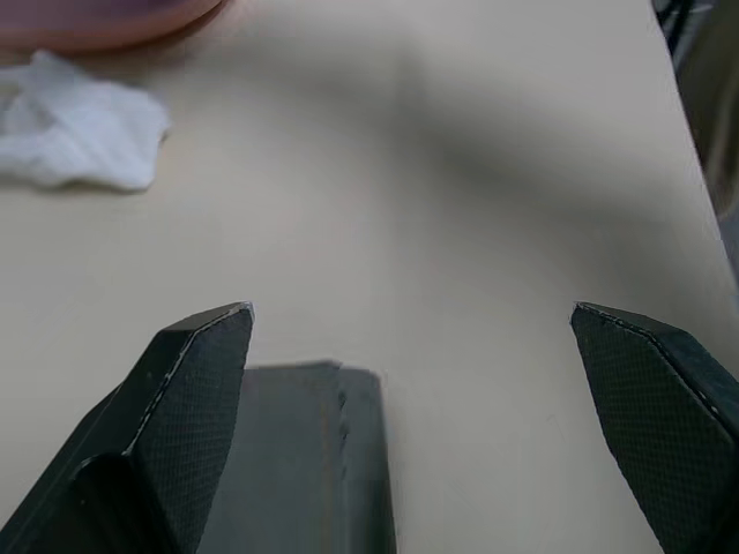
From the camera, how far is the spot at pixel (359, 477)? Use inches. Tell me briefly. In this image, the depth of the spot at pixel (359, 477) is roughly 6.0in.
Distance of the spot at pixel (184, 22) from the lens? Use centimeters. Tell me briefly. Relative to the camera, the spot at pixel (184, 22) sits at a depth of 27.0cm.
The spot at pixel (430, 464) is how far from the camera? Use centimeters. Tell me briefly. The camera is separated from the spot at pixel (430, 464) by 15.5cm.
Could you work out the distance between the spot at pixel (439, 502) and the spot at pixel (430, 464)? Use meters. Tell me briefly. The distance from the spot at pixel (439, 502) to the spot at pixel (430, 464) is 0.012m.
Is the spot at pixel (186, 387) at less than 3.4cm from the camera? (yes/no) no
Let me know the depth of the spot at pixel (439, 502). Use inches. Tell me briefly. Along the camera's viewing axis, the spot at pixel (439, 502) is 5.8in out.
